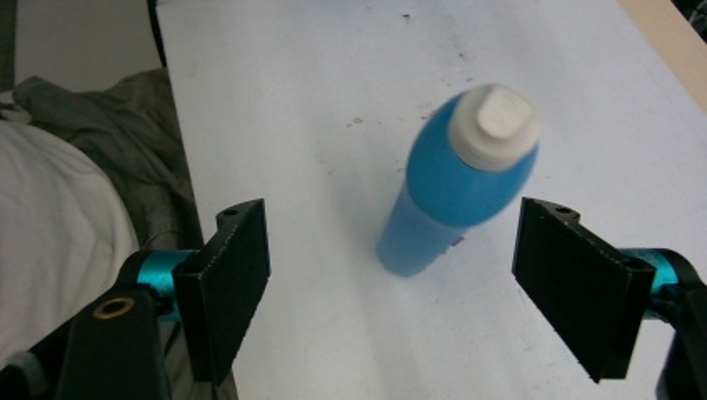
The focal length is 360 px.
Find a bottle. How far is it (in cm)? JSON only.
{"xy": [474, 147], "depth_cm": 13.0}
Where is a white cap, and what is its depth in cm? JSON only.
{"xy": [494, 125], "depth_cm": 12.1}
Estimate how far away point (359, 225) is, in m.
0.316
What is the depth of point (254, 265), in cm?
9.2
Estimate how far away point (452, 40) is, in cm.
38.7
